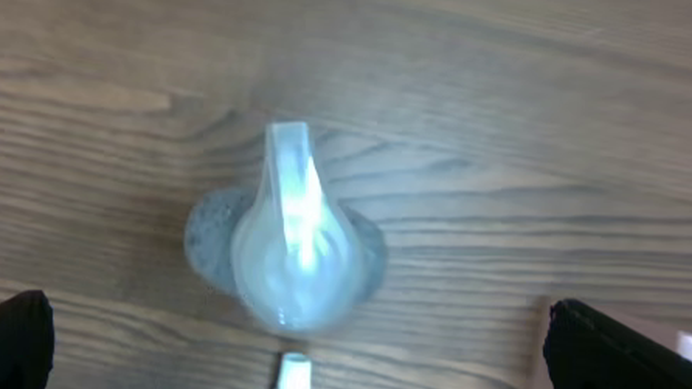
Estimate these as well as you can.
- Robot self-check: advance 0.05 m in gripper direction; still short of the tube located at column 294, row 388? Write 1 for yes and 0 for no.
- 1
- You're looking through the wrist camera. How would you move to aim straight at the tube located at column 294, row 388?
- 0.005 m to the left, 0.164 m down
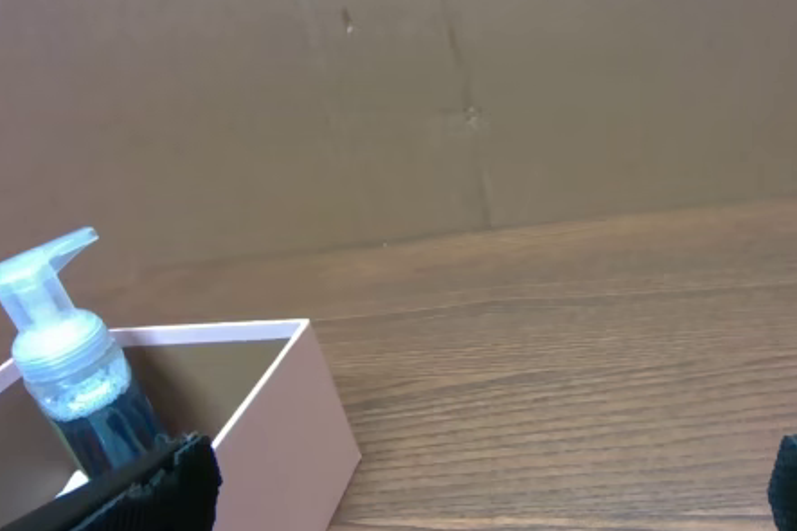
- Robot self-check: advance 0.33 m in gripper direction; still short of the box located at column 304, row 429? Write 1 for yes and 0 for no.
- 0
